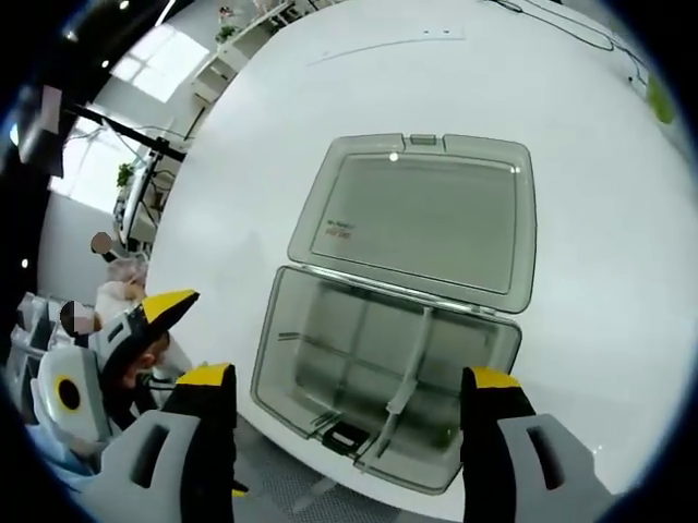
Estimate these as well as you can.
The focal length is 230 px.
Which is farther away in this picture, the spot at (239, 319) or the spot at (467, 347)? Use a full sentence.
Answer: From the camera's viewpoint, the farther of the spot at (239, 319) and the spot at (467, 347) is the spot at (239, 319).
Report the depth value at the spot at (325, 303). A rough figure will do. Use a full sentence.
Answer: Seen from the camera, the spot at (325, 303) lies at a depth of 19 cm.
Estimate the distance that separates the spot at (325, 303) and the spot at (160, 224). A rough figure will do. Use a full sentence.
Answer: The spot at (160, 224) lies at a distance from the spot at (325, 303) of about 62 cm.
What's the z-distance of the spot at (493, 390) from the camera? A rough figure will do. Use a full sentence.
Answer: From the viewpoint of this photo, the spot at (493, 390) is 8 cm away.
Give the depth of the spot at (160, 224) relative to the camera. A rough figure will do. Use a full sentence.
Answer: From the lens, the spot at (160, 224) is about 49 cm away.
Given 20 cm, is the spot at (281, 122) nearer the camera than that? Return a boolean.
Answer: false
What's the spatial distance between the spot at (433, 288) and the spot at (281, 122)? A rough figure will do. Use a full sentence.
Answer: The distance of the spot at (433, 288) from the spot at (281, 122) is about 32 cm.
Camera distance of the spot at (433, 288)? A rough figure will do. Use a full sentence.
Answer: Measured from the camera, the spot at (433, 288) is 13 cm away.
